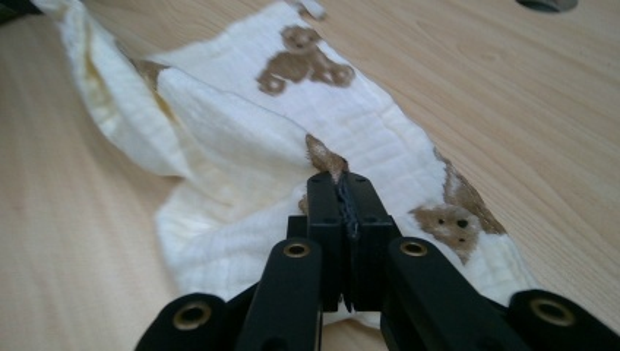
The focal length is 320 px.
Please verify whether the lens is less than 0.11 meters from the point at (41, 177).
no

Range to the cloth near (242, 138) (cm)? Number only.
15.1

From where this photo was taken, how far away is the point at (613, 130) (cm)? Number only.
18.9

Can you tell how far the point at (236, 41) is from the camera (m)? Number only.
0.254

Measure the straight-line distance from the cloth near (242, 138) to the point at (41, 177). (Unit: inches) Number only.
5.5

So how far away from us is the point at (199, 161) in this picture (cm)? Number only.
16.5

